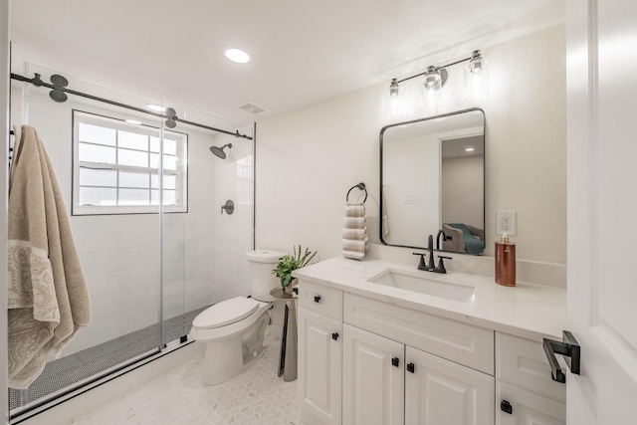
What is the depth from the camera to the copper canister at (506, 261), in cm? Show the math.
Edges: (505, 236), (505, 286)
Real size across the view ~ 24.2 cm
Size in the image = 286 - 236 = 50 px
Focal length ~ 240 px
Distance = focal length * real size / size in the image = 240 * 24.2 / 50 = 116.2 cm
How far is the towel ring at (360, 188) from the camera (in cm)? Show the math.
Edges: (346, 193), (367, 193)
Real size across the view ~ 15.8 cm
Size in the image = 367 - 346 = 21 px
Distance = focal length * real size / size in the image = 240 * 15.8 / 21 = 180.6 cm
